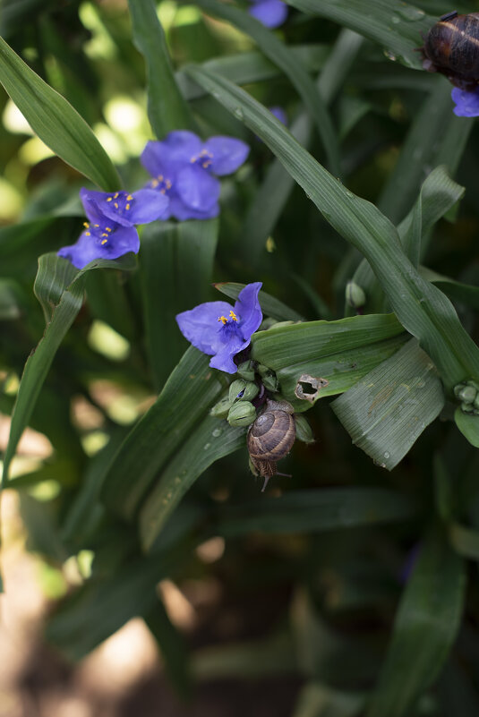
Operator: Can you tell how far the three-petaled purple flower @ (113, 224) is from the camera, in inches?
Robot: 11.8 inches
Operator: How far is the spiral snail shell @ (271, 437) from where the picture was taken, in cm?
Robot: 25.6 centimetres
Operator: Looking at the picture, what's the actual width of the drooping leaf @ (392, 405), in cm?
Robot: 2.7 centimetres
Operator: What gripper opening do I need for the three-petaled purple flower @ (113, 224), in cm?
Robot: 4.1 centimetres
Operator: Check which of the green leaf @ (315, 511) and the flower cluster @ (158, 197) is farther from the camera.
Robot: The green leaf
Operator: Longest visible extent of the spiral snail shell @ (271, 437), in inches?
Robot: 1.1 inches
